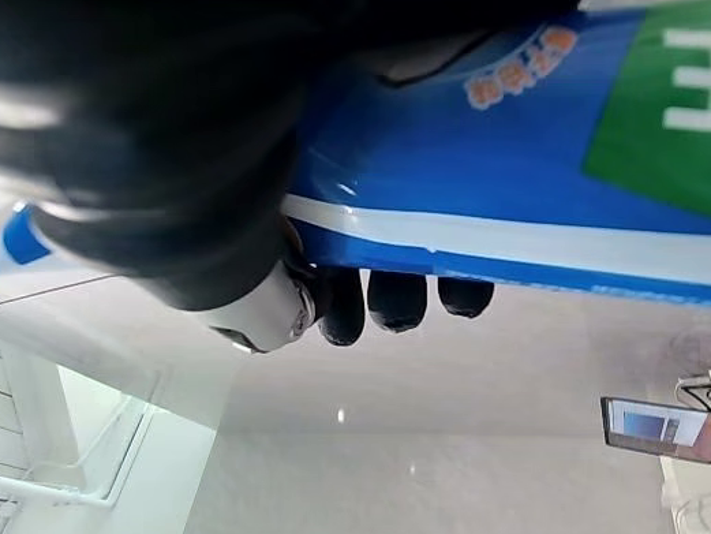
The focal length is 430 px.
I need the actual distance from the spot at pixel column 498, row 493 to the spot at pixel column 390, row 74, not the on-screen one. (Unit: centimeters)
142.0

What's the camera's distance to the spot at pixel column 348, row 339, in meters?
0.151

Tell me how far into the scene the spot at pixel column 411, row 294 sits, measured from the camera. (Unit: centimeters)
12.9

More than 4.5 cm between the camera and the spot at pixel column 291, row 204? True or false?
true

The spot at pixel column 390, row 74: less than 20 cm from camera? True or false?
true

